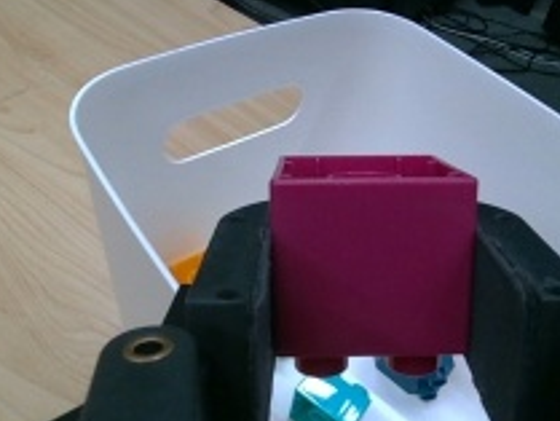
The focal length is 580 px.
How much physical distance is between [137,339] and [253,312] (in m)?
0.014

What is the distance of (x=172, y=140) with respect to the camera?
43.4 cm

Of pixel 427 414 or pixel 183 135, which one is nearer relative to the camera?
pixel 427 414

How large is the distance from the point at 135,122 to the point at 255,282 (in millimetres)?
195

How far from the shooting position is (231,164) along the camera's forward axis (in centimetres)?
31.1

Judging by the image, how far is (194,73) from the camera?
0.261m

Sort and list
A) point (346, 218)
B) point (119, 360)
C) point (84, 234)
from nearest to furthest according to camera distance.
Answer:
1. point (119, 360)
2. point (346, 218)
3. point (84, 234)

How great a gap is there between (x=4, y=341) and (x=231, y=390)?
0.920ft

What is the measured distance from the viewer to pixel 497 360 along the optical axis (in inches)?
3.12

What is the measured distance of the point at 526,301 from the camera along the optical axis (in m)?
0.070

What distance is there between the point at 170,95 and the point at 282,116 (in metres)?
0.213

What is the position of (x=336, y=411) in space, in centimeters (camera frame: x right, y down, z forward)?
(2.6, 9.1, 26.1)

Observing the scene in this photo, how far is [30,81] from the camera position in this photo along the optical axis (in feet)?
1.530

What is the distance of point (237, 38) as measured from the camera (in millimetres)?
264

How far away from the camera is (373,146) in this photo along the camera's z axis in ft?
1.082

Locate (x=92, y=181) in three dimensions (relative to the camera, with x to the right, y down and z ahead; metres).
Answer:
(-0.065, -0.010, 0.207)

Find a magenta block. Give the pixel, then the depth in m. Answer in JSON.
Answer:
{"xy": [373, 253], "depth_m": 0.089}

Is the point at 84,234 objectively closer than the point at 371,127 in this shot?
No
